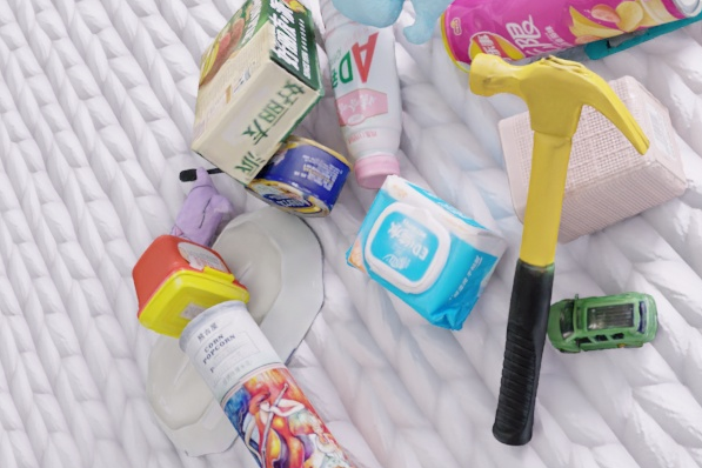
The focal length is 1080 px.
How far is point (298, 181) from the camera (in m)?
0.967
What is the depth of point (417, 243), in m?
0.885
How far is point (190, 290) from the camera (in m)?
0.973
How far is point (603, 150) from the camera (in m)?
0.778
